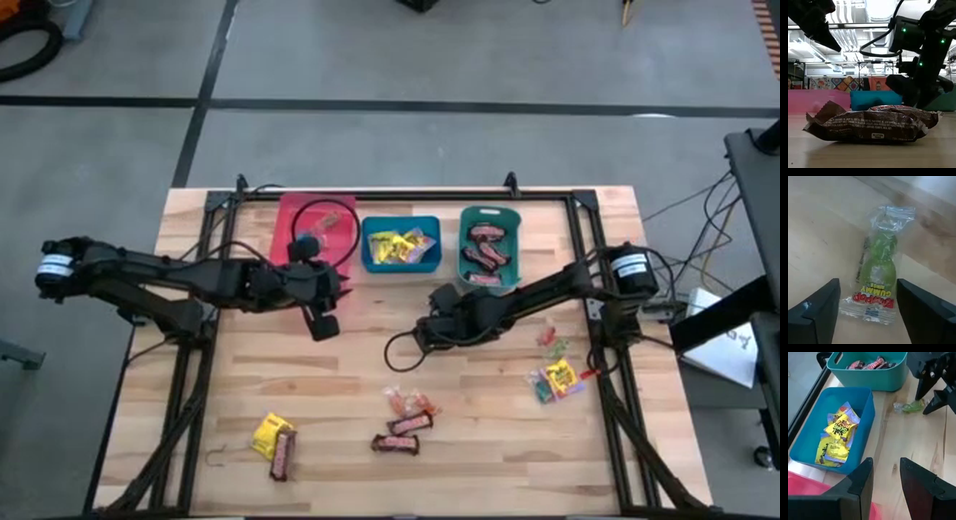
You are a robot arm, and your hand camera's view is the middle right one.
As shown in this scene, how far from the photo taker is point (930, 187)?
137 mm

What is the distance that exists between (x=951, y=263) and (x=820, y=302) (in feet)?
0.330

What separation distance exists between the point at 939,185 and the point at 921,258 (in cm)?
6.4

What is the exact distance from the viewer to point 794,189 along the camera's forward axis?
0.118 m

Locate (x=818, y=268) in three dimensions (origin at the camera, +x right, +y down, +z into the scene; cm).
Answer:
(-3.7, 0.6, 11.0)

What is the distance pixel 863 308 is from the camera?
0.356 ft

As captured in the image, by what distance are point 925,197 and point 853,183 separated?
5.8cm

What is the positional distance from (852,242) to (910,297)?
55mm

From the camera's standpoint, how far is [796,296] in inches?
4.10

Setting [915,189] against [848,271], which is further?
[915,189]

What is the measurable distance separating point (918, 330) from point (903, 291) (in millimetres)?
23

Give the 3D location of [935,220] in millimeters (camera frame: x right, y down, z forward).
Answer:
(49, -30, 132)

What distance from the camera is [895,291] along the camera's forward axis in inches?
4.47

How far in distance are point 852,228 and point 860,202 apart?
0.073ft

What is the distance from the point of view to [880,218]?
12.2cm

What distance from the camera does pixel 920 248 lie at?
0.125 metres

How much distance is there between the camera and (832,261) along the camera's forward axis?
113 mm

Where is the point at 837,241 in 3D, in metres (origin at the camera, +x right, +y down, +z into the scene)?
(-0.025, -0.014, 0.116)

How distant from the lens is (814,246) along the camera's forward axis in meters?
0.113
